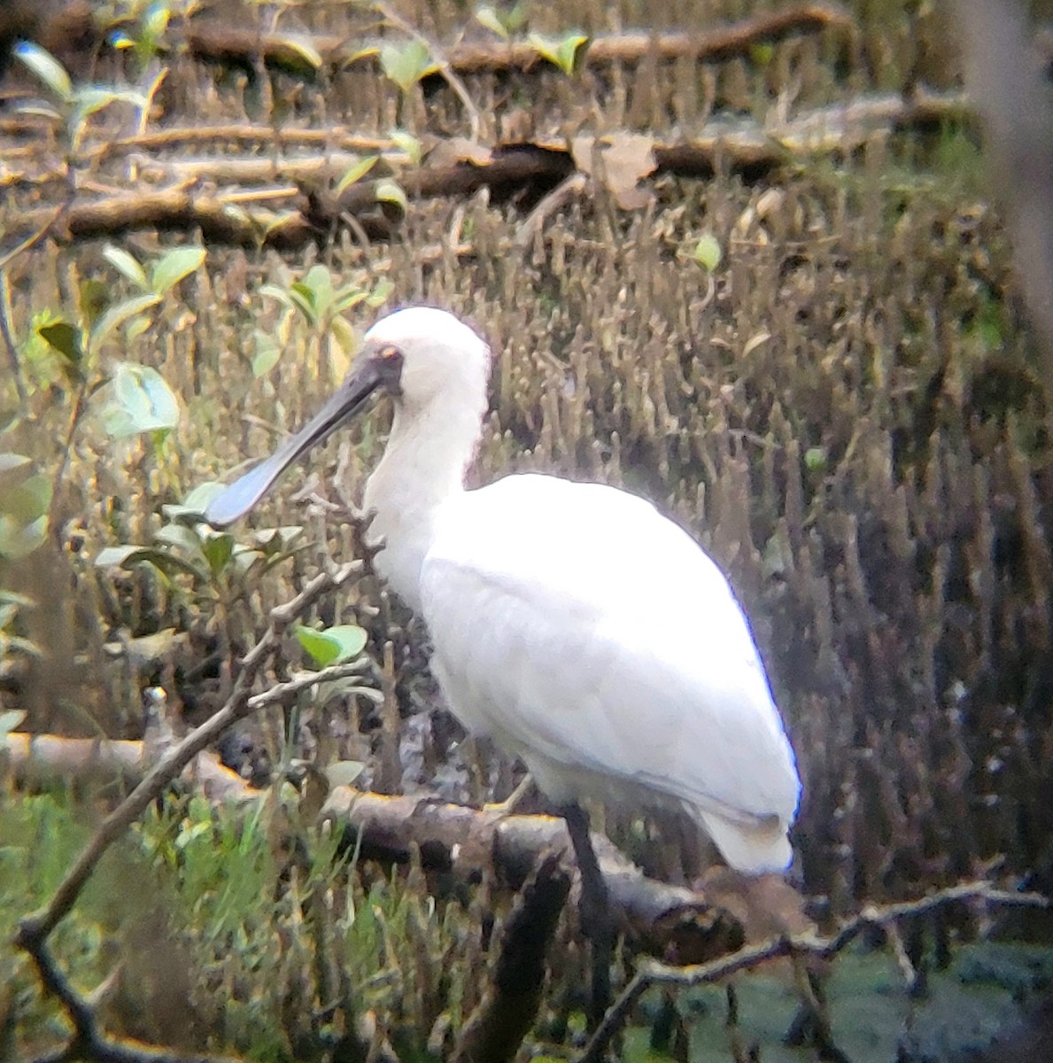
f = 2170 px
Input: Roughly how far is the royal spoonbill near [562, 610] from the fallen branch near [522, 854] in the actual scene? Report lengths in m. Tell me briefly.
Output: Close to 0.19 m.
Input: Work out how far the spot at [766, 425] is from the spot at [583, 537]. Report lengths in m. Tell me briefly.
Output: Around 0.22 m.
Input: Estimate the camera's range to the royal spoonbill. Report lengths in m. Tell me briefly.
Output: Roughly 1.67 m from the viewpoint.
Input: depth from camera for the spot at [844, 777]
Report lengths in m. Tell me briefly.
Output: Somewhere near 1.58 m.
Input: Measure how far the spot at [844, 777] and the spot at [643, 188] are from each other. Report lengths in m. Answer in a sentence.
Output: I get 0.69 m.
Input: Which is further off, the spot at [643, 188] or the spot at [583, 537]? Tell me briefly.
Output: The spot at [643, 188].
